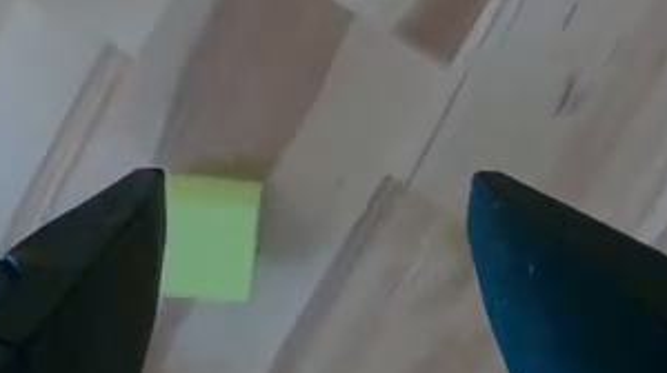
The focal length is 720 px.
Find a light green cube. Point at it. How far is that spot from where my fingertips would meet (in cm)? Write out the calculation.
Where the fingertips would meet: at (331, 207), depth: about 11.0 cm
Light green cube: at (212, 205), depth: about 22.6 cm
Ahead = object depth - fingertip depth = 22.6 - 11.0 = 11.6 cm
Right of the fingertips: about -2.7 cm
Down from the fingertips: about 2.0 cm
Total distance = sqrt(ahead^2 + right^2 + down^2) = sqrt(11.6^2 + (-2.7)^2 + 2.0^2) = 12.1 cm
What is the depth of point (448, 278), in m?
0.239
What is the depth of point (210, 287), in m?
0.216
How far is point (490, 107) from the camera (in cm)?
23.1
